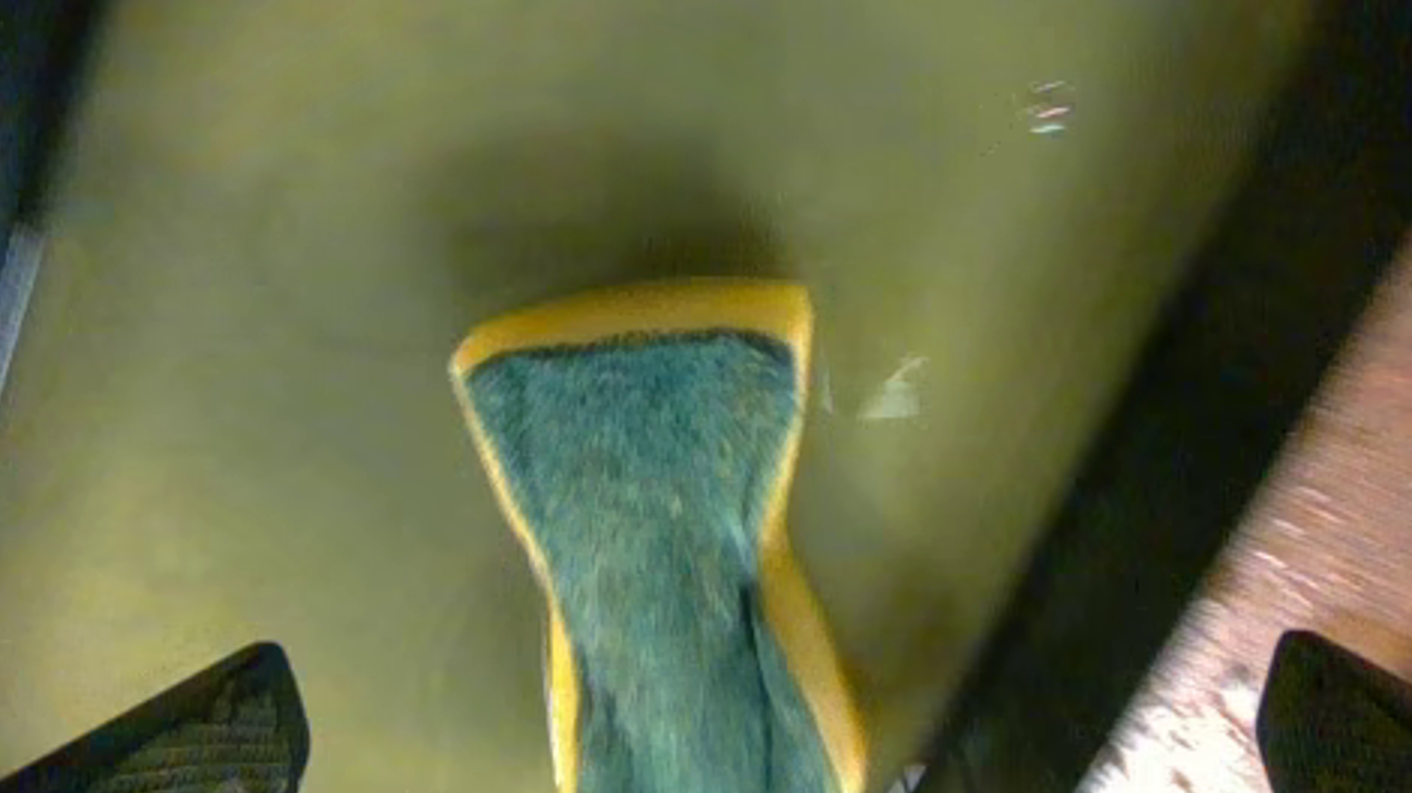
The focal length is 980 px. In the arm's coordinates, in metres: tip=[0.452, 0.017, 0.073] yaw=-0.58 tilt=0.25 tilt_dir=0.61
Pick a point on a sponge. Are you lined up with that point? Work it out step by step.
Sponge: pixel (629, 388)
Spot straight below the gripper: (750, 497)
Error right in the image ≈ -0.016 m
Error up in the image ≈ 0.018 m
Image right, in the arm's axes = (cos(yaw), sin(yaw)) = (cos(-0.58), sin(-0.58)) = (0.836, -0.548)
Image up, in the arm's axes = (-sin(yaw), cos(yaw)) = (0.548, 0.836)
Move = error right × image right + error up × image up = -0.016 × (0.836, -0.548) + 0.018 × (0.548, 0.836) = (-0.004, 0.024) m
New position = tip + move = (0.452, 0.017) + (-0.004, 0.024) = (0.448, 0.041) m
Length of the move = √((-0.004)² + 0.024²) = 0.024 m
Lined up (within 0.02 m)? 0.024 ≥ 0.02, so no
